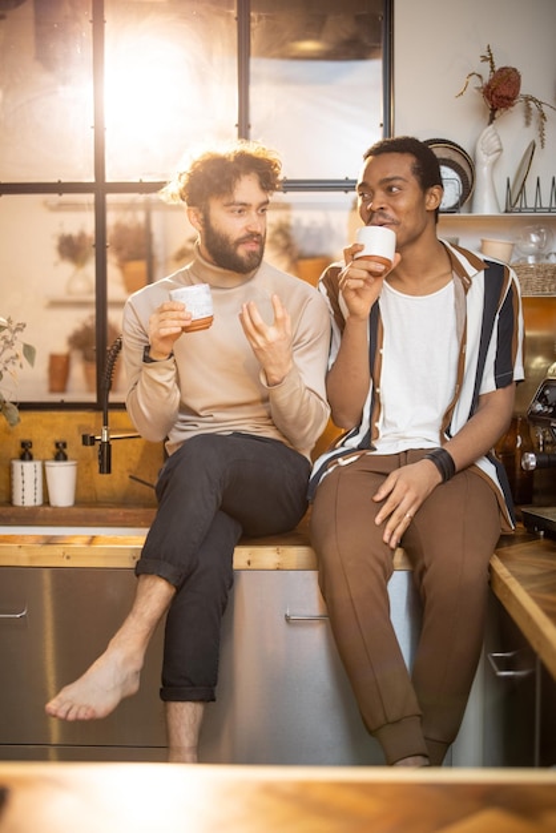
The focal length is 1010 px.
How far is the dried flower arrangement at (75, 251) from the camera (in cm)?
318.2
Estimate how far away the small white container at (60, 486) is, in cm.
306.1
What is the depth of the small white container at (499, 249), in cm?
289.5
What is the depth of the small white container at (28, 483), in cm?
305.1
